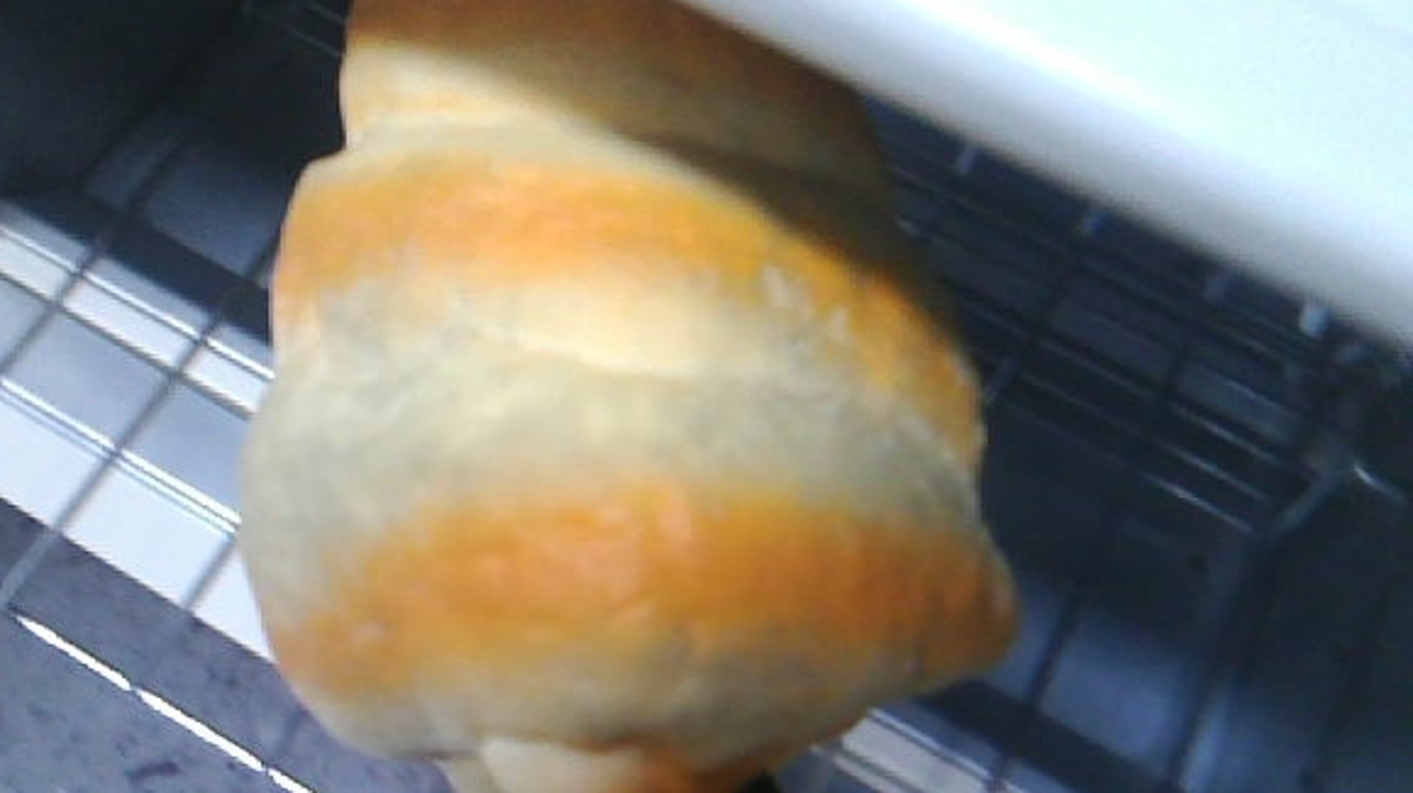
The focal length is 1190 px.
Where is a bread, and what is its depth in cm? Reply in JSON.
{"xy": [613, 511], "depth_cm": 9.5}
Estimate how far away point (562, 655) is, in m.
0.093
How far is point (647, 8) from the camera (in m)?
0.113
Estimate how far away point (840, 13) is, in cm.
7.4
